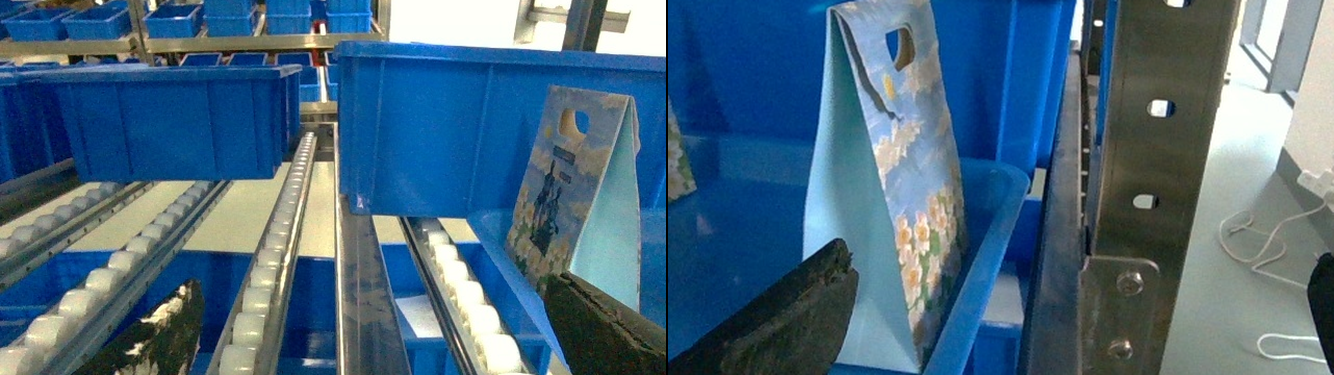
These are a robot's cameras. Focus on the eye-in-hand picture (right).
Would the gripper have to move left or right to meet the flower gift bag at (891, 178)? Reply in plain English.
Left, as far as I can tell.
Would the gripper have to move left or right to meet the steel post at (1162, 67)? Reply in plain English.
Right, as far as I can tell.
Still short of the flower gift bag at (891, 178) after the jaws advance 7 cm straight ahead? (yes/no)
Yes
Moving forward 30 cm along where it's aimed, does the hand stay short of the steel post at (1162, 67)? (yes/no)
No
